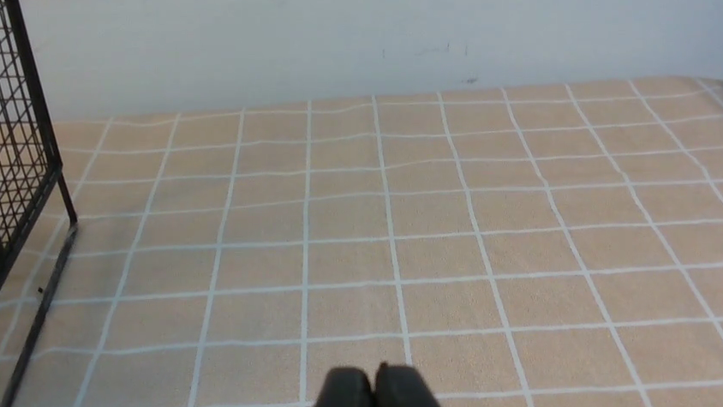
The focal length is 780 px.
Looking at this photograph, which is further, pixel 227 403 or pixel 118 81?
pixel 118 81

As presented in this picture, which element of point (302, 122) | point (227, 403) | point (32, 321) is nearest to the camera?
point (227, 403)

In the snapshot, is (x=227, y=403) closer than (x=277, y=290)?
Yes

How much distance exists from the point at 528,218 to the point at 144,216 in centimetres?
23.0

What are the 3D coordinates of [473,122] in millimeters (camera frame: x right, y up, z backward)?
(80, 57, -558)

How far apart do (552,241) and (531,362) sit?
9.9 centimetres

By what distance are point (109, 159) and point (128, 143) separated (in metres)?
0.024

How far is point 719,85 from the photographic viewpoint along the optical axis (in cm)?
60.3

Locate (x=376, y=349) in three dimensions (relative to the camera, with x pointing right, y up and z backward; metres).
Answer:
(0.007, -0.069, -0.366)

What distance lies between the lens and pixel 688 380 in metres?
0.344

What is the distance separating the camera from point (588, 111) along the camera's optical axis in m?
0.569

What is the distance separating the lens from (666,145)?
524 mm

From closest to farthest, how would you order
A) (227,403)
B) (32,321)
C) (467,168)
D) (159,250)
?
1. (227,403)
2. (32,321)
3. (159,250)
4. (467,168)

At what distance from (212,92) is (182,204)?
0.456 ft

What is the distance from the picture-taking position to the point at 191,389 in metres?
0.346

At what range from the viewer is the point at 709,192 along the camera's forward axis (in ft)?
1.554

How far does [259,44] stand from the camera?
572 mm

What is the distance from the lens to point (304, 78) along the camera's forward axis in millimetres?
589

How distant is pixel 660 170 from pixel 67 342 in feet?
1.196

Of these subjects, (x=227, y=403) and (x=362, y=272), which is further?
(x=362, y=272)

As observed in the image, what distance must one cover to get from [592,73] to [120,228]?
0.373 metres

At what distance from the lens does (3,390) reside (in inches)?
13.71

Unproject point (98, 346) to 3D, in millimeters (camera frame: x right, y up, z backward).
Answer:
(-126, -69, -371)
